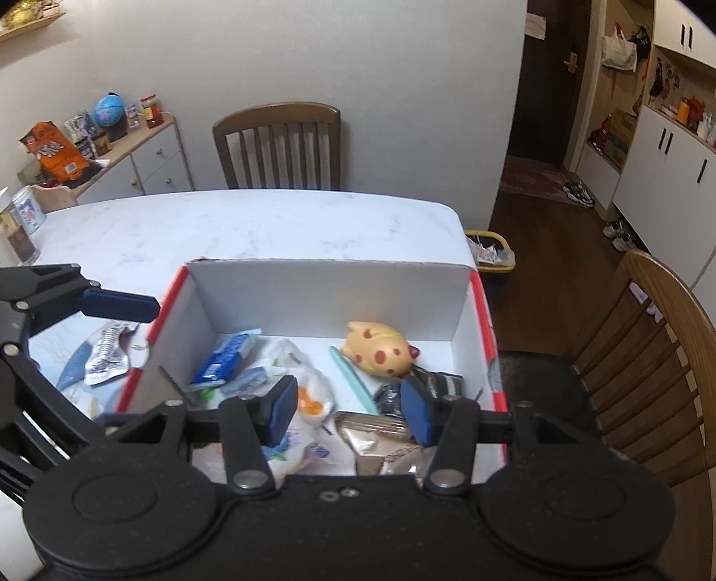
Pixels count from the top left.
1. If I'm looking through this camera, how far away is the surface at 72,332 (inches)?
14.7 in from the camera.
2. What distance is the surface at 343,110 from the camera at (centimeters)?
It's 100.7 cm away.
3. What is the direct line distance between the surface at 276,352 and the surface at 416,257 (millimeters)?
About 244 mm.
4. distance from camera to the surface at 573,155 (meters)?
Depth: 2.142 m.
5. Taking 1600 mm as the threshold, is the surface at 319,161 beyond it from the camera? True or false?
false
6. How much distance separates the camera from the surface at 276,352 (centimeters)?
About 30.9 cm.
